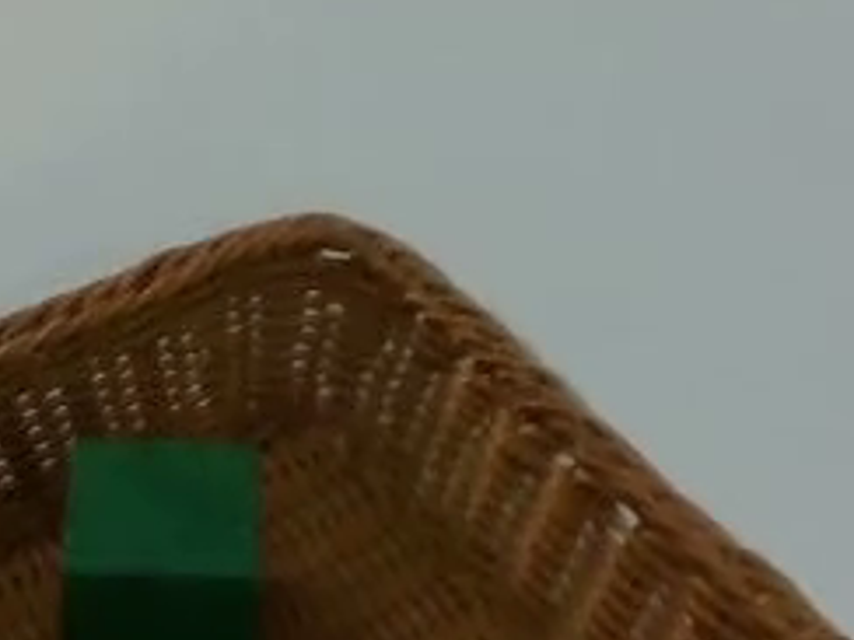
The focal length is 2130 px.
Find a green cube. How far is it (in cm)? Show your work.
Pixel: (162, 519)
Opposite edges: (64, 573), (260, 573)
Size in the image = 260 - 64 = 196 px
True size ≈ 4.8 cm
Distance from the camera = focal length · true size / size in the image = 2130 · 4.8 / 196 = 52.2 cm
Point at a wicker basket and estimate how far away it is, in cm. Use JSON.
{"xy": [470, 543], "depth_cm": 59.3}
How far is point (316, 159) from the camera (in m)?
0.747
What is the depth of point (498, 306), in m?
0.694
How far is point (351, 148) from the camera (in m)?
0.753
